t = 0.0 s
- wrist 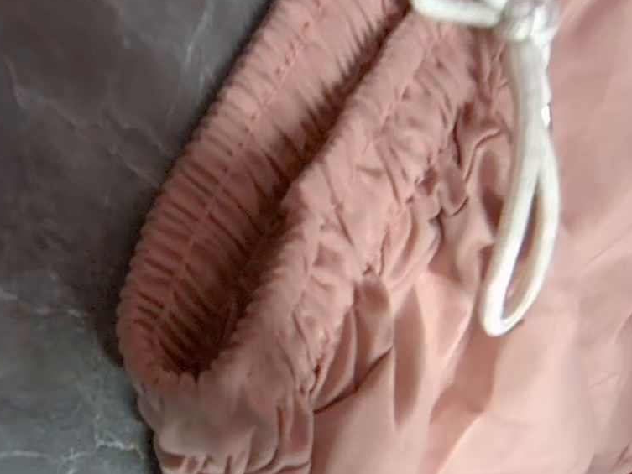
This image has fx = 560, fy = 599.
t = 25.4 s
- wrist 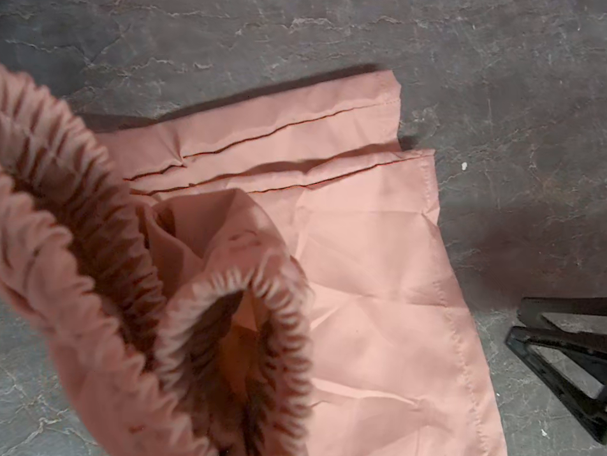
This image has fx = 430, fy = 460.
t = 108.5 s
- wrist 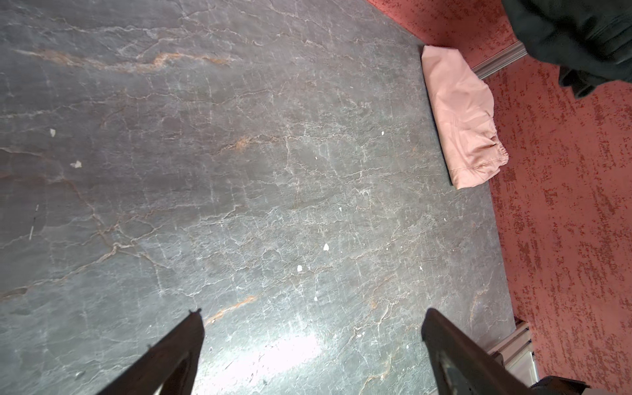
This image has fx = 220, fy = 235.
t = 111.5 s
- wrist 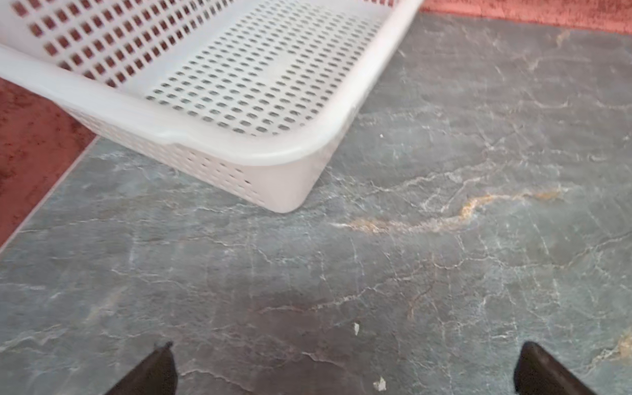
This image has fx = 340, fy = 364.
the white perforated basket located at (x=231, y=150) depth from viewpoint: 6 inches.
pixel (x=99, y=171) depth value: 11 inches.
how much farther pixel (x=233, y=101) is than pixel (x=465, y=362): 5 inches.
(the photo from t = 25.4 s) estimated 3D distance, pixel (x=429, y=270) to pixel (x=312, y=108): 6 inches.
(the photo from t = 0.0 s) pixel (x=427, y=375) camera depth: 6 inches.
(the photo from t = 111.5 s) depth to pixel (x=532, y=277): 8 inches.
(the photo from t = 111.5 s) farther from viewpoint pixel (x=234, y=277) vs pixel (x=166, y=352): Pixel (x=234, y=277).
